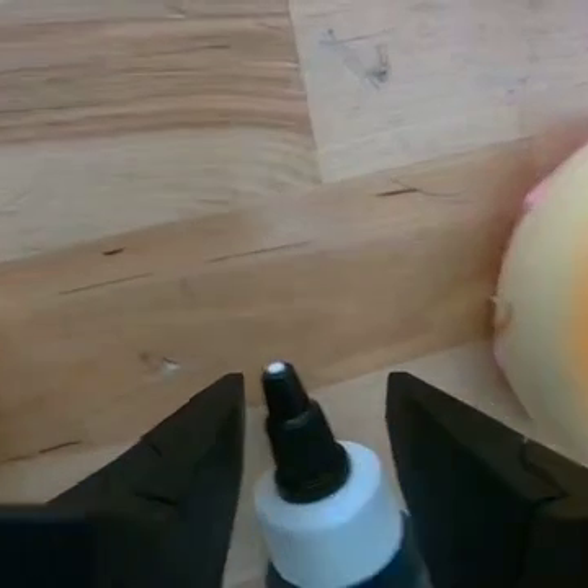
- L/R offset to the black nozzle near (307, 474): left 0.4 cm
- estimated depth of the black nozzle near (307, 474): 9.6 cm
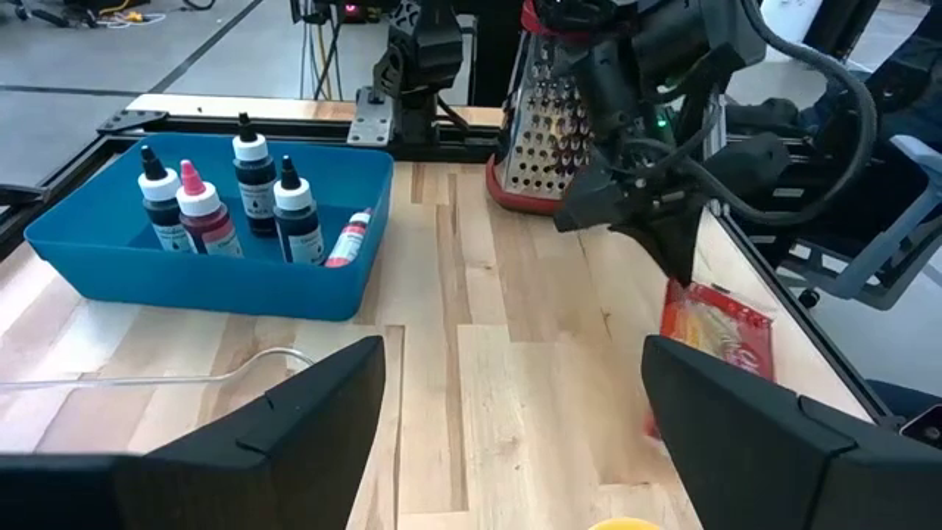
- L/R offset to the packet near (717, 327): right 19.2 cm
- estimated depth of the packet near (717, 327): 39.8 cm
